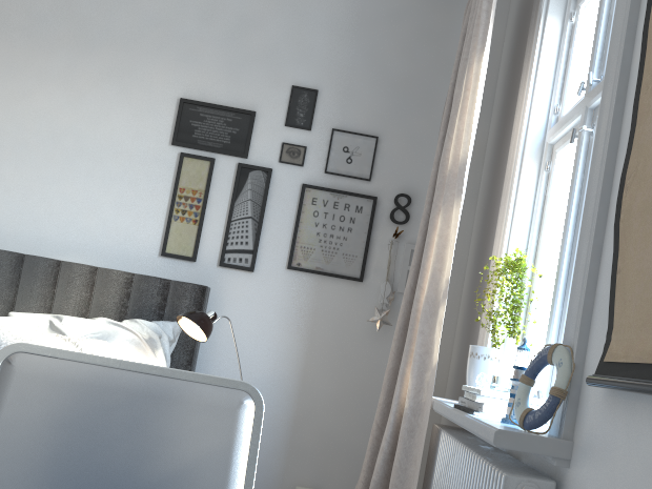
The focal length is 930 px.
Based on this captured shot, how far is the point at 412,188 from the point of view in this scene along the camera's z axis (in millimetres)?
4493

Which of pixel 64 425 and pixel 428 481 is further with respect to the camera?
pixel 428 481

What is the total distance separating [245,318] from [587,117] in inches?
81.2

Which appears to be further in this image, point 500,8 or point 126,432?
point 500,8

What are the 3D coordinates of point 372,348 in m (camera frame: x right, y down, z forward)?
(0.22, 0.49, 4.41)

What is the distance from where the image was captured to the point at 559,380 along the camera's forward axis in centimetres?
217

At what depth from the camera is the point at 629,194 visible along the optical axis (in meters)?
1.92

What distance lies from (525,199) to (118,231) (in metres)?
2.00

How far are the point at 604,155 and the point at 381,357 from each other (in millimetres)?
2307

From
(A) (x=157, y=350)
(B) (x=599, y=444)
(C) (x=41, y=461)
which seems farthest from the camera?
(A) (x=157, y=350)

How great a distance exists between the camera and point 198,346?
4290 millimetres

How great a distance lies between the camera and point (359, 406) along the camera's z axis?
438 centimetres

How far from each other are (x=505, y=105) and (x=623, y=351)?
98.2 inches

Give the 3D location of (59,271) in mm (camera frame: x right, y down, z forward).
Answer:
(-1208, 126, 4284)

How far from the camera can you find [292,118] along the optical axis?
452cm

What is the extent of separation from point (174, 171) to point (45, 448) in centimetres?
319

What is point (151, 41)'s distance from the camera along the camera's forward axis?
15.0ft

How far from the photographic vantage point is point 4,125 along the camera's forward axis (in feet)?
14.8

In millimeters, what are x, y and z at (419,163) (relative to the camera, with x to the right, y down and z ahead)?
(451, -390, 4508)

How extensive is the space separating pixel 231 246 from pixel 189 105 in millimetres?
708

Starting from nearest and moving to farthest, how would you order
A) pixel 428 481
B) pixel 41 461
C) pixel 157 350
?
pixel 41 461, pixel 428 481, pixel 157 350

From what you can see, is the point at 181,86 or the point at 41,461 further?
the point at 181,86

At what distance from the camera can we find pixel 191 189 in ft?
14.7
